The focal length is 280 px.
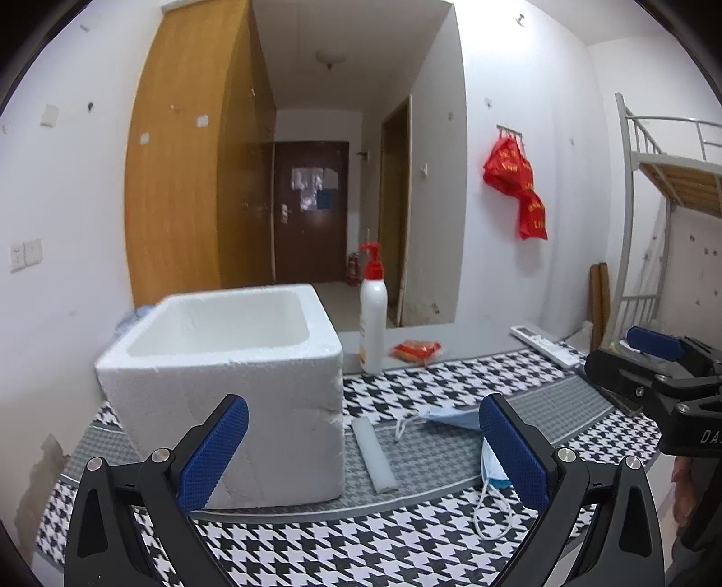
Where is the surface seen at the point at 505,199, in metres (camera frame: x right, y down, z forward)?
(0.806, -0.649, 1.335)

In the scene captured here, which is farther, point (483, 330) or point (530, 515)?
point (483, 330)

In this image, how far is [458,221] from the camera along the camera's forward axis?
4.616 feet

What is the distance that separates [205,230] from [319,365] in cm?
134.5

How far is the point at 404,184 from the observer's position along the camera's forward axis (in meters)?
2.25

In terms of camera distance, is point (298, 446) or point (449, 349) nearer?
point (298, 446)

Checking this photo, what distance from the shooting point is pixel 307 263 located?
3.84 meters

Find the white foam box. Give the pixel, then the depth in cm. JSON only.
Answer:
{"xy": [225, 384], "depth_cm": 14.9}

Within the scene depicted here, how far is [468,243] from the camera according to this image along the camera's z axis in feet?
4.54

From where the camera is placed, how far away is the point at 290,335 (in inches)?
11.75

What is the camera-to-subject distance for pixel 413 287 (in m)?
2.09

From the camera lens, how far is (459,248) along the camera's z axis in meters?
1.43

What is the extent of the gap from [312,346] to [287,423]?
57mm

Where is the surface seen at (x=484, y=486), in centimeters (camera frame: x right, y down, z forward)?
(11.8, 16.8, 21.3)

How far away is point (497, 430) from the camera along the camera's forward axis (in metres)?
0.09

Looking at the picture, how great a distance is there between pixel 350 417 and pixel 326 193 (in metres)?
3.73

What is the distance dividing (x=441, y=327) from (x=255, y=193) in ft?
7.41

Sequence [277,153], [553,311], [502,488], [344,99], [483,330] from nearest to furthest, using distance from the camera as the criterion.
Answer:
[502,488], [483,330], [553,311], [344,99], [277,153]
